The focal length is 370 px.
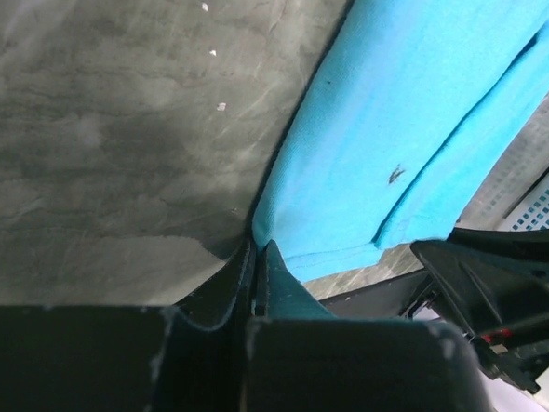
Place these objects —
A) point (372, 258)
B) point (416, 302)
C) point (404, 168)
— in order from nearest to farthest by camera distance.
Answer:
point (404, 168) → point (372, 258) → point (416, 302)

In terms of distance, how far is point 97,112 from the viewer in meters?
0.08

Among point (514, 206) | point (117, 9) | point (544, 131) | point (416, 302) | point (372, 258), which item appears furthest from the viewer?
point (514, 206)

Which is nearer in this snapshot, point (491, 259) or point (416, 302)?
point (491, 259)

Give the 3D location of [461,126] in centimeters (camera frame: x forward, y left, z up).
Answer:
(19.6, -10.1, 4.3)

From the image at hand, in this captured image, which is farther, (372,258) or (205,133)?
(372,258)

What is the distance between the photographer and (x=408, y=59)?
0.13 meters

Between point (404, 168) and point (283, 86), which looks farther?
point (404, 168)

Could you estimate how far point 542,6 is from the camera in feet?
0.53

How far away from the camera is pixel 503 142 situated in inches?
9.42

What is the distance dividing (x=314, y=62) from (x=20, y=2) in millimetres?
74

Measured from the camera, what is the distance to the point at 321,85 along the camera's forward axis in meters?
0.12

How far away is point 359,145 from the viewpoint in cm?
15.0

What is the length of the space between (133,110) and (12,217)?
3.7cm

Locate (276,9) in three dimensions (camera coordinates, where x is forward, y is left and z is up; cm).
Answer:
(9.0, -0.1, 4.9)

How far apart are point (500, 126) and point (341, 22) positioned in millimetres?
165

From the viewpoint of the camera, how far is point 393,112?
148 millimetres

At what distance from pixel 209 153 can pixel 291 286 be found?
0.149 feet

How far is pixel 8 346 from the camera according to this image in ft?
0.10

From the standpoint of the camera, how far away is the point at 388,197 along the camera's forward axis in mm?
202

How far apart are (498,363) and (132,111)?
484mm

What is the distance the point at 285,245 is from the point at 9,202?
4.28 inches

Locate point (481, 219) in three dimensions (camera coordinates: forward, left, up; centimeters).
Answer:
(43.9, -25.2, -1.7)
